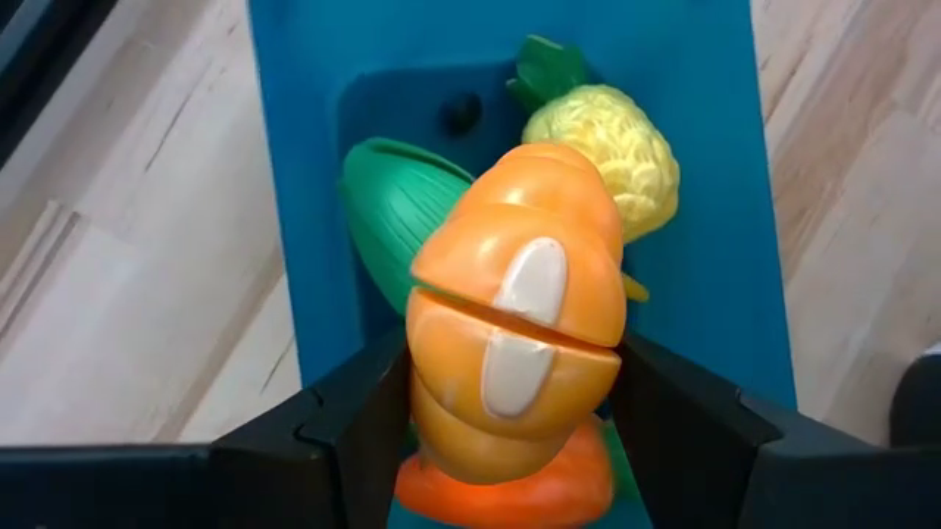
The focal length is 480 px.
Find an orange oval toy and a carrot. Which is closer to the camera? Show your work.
Orange oval toy: at (518, 307), depth ≈ 8.0 cm
Carrot: at (560, 498), depth ≈ 13.9 cm
Comparison: 8.0 < 13.9
Answer: orange oval toy
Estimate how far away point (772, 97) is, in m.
0.199
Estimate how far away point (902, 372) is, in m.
0.205
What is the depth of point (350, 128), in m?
0.172
